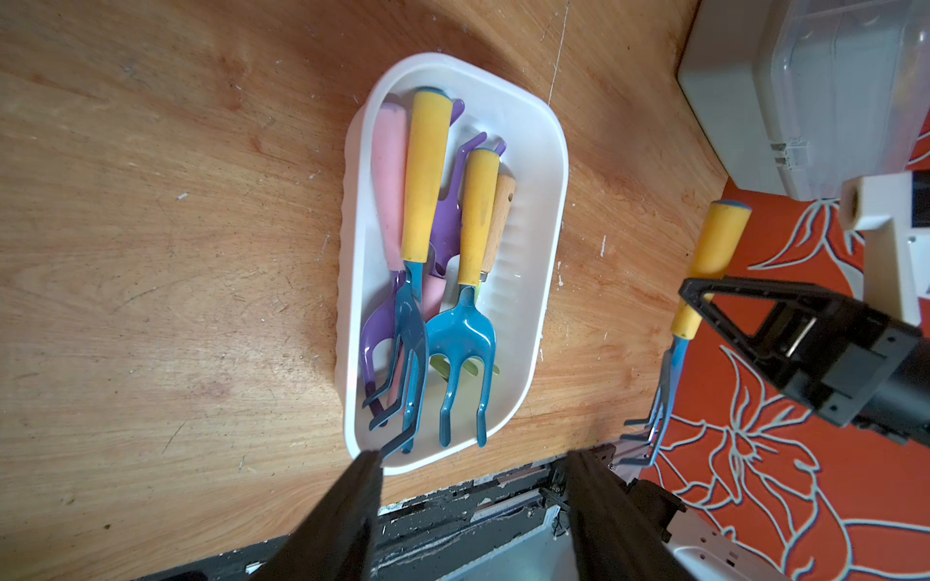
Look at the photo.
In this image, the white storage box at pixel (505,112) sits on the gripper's right.
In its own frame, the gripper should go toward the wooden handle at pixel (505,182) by 30 millimeters right and 34 millimeters up.
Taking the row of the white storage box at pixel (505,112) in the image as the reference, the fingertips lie below it.
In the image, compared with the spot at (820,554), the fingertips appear higher.
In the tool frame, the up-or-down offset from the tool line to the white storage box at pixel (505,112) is 84 millimeters up.
